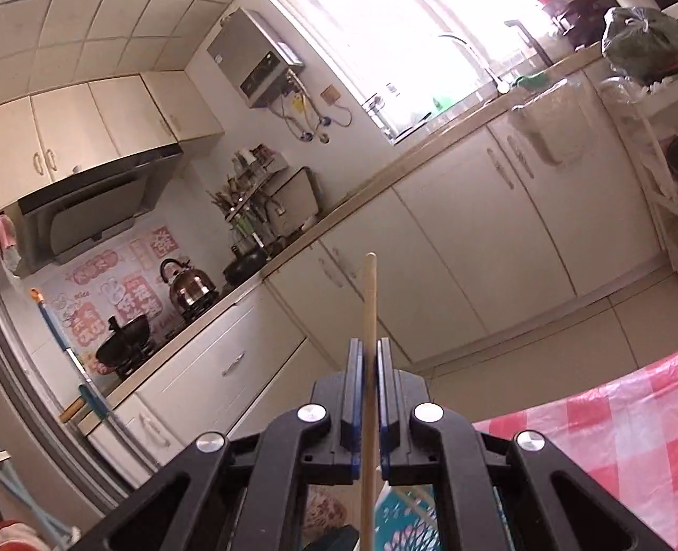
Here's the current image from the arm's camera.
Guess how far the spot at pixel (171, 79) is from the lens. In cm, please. 166.7 cm
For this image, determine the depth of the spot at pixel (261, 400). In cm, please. 120.3 cm
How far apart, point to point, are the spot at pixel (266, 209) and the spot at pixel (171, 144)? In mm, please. 686 mm
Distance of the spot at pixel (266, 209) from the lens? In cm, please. 186.8 cm
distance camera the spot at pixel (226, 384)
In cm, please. 113.4 cm
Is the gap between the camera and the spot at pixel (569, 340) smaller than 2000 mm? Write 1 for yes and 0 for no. 1
